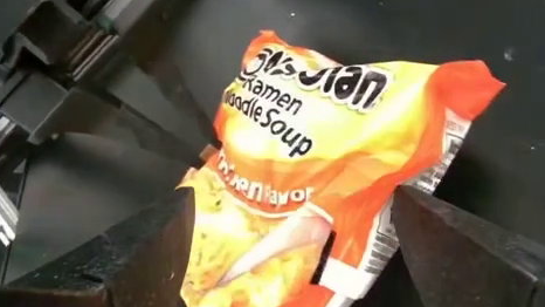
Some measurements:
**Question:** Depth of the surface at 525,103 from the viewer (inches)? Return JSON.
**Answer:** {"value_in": 5.1}

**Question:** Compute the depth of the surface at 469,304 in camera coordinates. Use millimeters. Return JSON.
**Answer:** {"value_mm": 75}

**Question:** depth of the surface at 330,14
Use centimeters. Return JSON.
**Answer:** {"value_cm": 20.6}

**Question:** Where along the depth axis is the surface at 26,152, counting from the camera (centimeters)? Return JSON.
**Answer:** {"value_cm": 42.0}

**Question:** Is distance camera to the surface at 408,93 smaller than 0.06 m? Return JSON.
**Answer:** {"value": false}

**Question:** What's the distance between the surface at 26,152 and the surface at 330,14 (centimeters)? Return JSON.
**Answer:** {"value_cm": 38.2}

